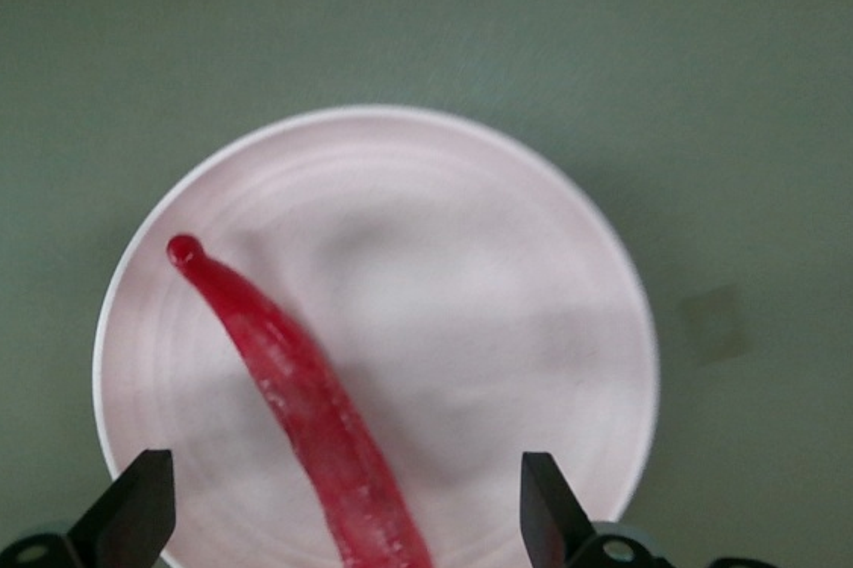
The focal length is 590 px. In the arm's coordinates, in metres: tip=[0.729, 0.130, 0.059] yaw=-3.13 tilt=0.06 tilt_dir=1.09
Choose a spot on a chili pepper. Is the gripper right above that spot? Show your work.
Chili pepper: pixel (308, 420)
Where the gripper would land: (364, 380)
Offset right in the picture ≈ -0.018 m
Offset up in the picture ≈ -0.006 m
Picture right, in the arm's axes = (cos(yaw), sin(yaw)) = (cos(-3.13), sin(-3.13)) = (-1.000, -0.012)
Picture up, in the arm's axes = (-sin(yaw), cos(yaw)) = (0.012, -1.000)
Move = offset right × picture right + offset up × picture up = -0.018 × (-1.000, -0.012) + (-0.006) × (0.012, -1.000) = (0.018, 0.006) m
Target = tip + move = (0.729, 0.130) + (0.018, 0.006) = (0.747, 0.136) m
Distance to move = √(0.018² + 0.006²) = 0.019 m
Lined up (within 0.02 m)? 0.019 < 0.02, so yes
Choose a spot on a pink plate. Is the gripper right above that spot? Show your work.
Pink plate: pixel (503, 253)
Where the gripper would land: (364, 380)
Offset right in the picture ≈ 0.054 m
Offset up in the picture ≈ 0.049 m
Picture right, in the arm's axes = (cos(yaw), sin(yaw)) = (cos(-3.13), sin(-3.13)) = (-1.000, -0.012)
Picture up, in the arm's axes = (-sin(yaw), cos(yaw)) = (0.012, -1.000)
Move = offset right × picture right + offset up × picture up = 0.054 × (-1.000, -0.012) + 0.049 × (0.012, -1.000) = (-0.053, -0.050) m
Target = tip + move = (0.729, 0.130) + (-0.053, -0.050) = (0.676, 0.080) m
Distance to move = √((-0.053)² + (-0.050)²) = 0.073 m
Lined up (within 0.02 m)? 0.073 ≥ 0.02, so no
